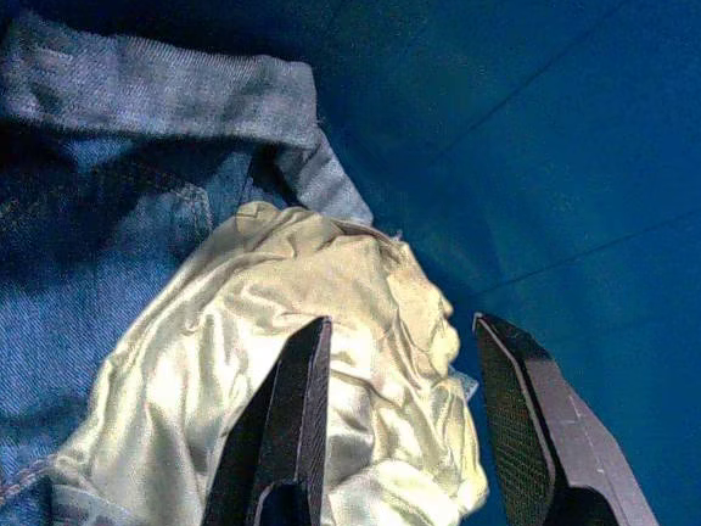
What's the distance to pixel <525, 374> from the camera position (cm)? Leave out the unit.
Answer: 8.5
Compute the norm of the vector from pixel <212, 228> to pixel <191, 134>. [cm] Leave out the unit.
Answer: 5.7
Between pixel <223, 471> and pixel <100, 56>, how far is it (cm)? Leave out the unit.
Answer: 13.9
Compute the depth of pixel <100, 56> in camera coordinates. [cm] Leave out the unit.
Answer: 15.5
